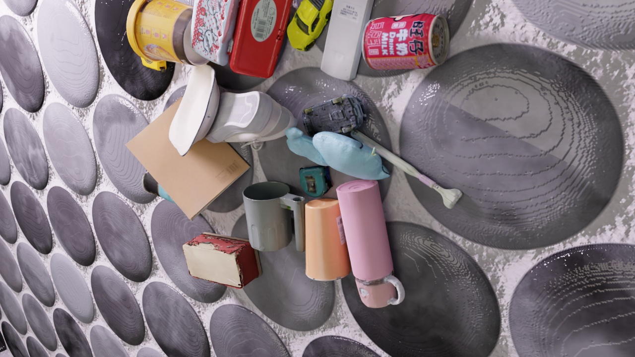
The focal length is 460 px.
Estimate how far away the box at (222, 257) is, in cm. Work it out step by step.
Edges: (182, 250), (260, 265)
Real span: about 16.6 cm
Span in pixels = sqrt((260 - 182)^2 + (265 - 250)^2) = 79 px
Distance from the camera = focal length * real span / span in pixels = 460 * 16.6 / 79 = 96.7 cm
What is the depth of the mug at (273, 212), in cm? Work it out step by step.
Edges: (273, 181), (273, 251)
Real span: about 12.3 cm
Span in pixels = 251 - 181 = 70 px
Distance from the camera = focal length * real span / span in pixels = 460 * 12.3 / 70 = 80.8 cm
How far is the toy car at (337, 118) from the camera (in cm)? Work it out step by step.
Edges: (305, 127), (363, 106)
Real span: about 9.6 cm
Span in pixels = sqrt((363 - 305)^2 + (127 - 106)^2) = 62 px
Distance from the camera = focal length * real span / span in pixels = 460 * 9.6 / 62 = 71.2 cm
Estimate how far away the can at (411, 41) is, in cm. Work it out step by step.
Edges: (362, 45), (449, 39)
Real span: about 11.2 cm
Span in pixels = sqrt((449 - 362)^2 + (45 - 39)^2) = 87 px
Distance from the camera = focal length * real span / span in pixels = 460 * 11.2 / 87 = 59.2 cm
